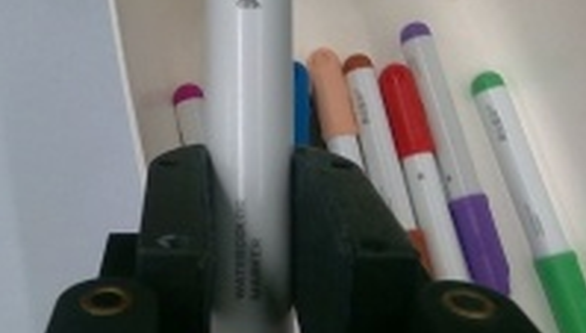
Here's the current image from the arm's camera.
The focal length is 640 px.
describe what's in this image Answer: A black gripper is holding a white marker upright, with several other white markers with different coloured ends lying on a pale surface behind it.
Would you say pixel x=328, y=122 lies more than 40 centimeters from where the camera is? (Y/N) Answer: N
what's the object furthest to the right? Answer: a green and white marker
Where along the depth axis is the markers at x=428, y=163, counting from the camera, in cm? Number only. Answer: 30.3
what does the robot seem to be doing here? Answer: picking up or placing a marker
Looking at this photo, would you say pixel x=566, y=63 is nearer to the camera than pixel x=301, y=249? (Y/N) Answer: N
